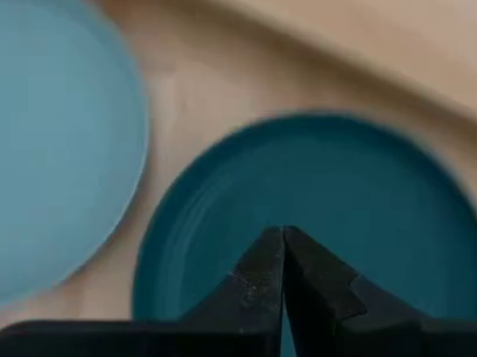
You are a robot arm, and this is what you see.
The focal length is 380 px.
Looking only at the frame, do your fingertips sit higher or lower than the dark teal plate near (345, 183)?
lower
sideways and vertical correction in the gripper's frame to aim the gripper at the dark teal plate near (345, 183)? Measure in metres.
0.047 m to the right, then 0.031 m down
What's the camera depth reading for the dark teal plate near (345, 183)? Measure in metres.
~0.230 m
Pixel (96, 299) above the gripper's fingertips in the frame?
no
